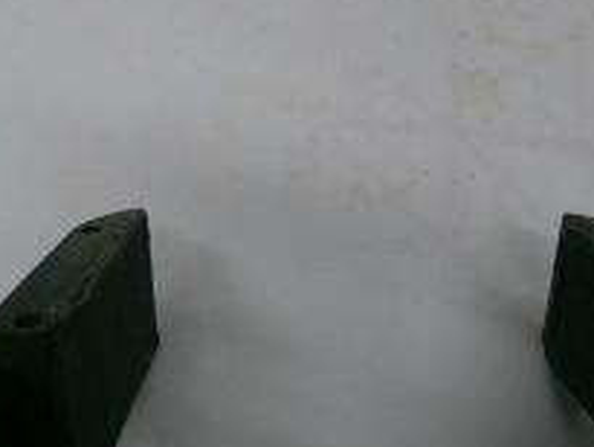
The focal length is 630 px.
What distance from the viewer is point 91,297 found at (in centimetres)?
7.3

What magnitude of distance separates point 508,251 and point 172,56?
0.267 ft

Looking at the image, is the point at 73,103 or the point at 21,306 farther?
the point at 73,103

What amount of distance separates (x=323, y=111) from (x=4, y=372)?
85mm

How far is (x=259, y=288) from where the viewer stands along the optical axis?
0.371 feet

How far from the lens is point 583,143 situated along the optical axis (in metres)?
0.130

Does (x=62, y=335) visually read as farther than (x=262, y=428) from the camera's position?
No

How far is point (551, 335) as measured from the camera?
0.102m

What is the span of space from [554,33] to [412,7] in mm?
33

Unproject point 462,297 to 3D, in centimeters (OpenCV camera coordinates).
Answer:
(3.0, 1.3, 11.3)

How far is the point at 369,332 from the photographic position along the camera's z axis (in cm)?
11.0

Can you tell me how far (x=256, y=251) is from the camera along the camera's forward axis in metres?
0.116

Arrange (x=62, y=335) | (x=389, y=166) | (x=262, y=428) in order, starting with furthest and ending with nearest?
(x=389, y=166) → (x=262, y=428) → (x=62, y=335)

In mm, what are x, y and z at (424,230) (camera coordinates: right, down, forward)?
(24, 1, 119)

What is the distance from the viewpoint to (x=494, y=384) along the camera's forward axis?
106mm

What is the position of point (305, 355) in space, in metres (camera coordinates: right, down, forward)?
(0.002, 0.023, 0.108)

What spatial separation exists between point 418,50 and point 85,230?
87mm

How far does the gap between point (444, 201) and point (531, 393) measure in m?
0.038

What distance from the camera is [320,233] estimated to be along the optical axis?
0.118 metres

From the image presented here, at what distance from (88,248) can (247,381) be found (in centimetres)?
3.8

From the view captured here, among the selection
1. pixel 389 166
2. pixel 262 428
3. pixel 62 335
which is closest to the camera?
pixel 62 335

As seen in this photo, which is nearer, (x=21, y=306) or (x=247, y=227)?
(x=21, y=306)

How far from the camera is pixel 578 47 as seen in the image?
142 mm
